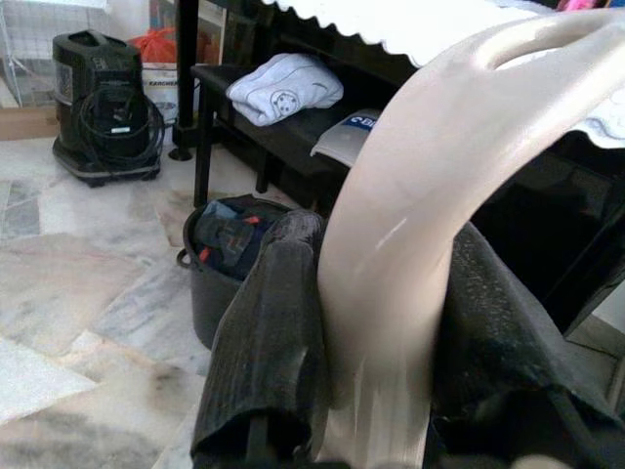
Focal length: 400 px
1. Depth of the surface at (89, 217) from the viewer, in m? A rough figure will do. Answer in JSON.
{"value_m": 1.10}
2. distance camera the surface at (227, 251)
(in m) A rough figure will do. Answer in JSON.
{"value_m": 0.72}
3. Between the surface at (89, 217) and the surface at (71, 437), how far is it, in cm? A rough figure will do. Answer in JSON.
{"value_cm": 61}
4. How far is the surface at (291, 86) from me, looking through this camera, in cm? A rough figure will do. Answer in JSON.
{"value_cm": 83}
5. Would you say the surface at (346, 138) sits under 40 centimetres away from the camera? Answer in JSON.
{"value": false}
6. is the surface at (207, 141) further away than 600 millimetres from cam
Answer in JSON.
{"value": true}
